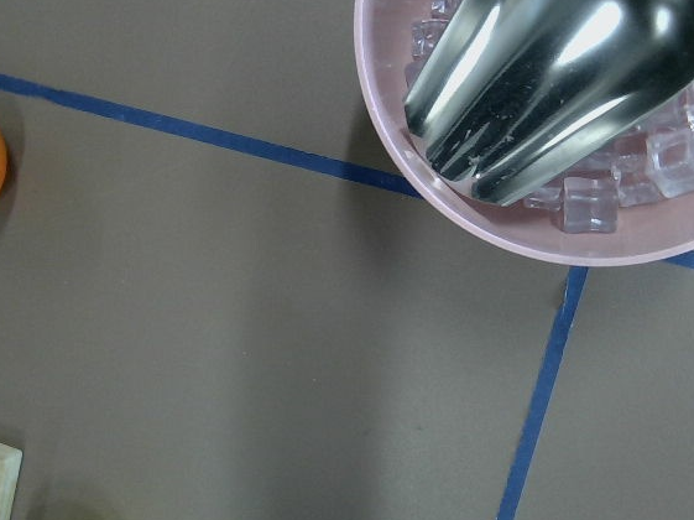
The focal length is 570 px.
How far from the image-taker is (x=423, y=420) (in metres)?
0.348

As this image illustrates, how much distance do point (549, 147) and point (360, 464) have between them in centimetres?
22.0

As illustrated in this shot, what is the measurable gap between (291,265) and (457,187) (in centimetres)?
12.6

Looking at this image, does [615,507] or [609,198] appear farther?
[615,507]

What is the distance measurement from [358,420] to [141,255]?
0.558 ft

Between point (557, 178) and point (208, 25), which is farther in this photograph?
point (208, 25)

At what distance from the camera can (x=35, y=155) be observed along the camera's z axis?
1.209ft

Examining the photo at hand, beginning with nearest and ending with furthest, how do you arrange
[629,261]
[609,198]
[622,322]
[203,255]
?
[629,261], [609,198], [622,322], [203,255]

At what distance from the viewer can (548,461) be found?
33.9 cm

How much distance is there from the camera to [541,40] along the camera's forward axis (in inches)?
9.65

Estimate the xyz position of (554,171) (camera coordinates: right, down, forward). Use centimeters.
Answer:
(9.4, -4.0, 25.5)

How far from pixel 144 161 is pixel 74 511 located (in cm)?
23.5

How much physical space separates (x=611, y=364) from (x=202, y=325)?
248mm

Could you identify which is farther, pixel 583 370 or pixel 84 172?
pixel 84 172

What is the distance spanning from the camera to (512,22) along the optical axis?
0.245 metres

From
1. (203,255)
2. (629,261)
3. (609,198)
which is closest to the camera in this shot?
(629,261)

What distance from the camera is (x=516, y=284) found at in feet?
1.095

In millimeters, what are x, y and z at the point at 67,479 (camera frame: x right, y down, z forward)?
(-184, 144, 384)

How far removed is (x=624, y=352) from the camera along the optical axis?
32.8cm

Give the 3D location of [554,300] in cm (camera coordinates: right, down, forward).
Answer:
(12.1, 2.3, 33.1)

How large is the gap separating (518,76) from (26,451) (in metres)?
0.381

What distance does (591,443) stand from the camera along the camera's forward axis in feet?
1.099

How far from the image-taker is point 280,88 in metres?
0.343
